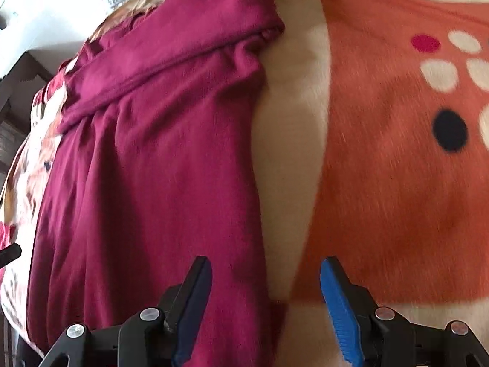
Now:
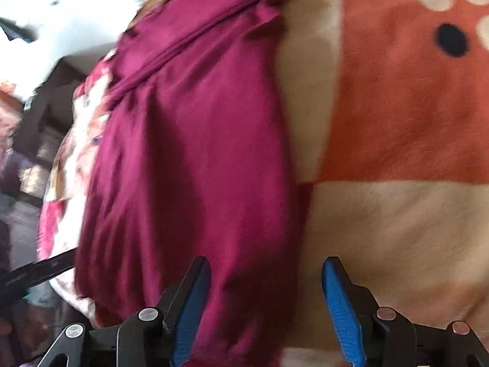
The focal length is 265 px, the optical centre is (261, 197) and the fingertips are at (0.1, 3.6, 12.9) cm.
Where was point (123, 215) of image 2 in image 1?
[76, 279]
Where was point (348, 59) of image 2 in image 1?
[335, 143]
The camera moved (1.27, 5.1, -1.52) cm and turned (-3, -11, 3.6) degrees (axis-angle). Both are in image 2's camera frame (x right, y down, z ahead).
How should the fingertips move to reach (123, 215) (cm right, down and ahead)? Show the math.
In image 1: (76, 279)
Lens distortion: too large to triangulate
Estimated depth: about 22.2 cm
Right of the camera: about -12.9 cm
Down from the camera: about 1.7 cm
Offset = (right, down, depth) - fingertips = (-12.9, 1.7, 22.2) - (0.1, 3.6, 12.9) = (-13.0, -1.9, 9.3) cm
Between the fingers? no
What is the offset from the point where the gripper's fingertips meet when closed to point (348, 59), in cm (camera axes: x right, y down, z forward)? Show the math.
In image 1: (335, 143)
Lens distortion: too large to triangulate
Estimated depth: about 16.2 cm
Right of the camera: about 6.1 cm
Down from the camera: about -9.8 cm
Offset = (right, down, depth) - fingertips = (6.1, -9.8, 16.2) - (0.1, 3.6, 12.9) = (6.0, -13.4, 3.3) cm
Between the fingers? no
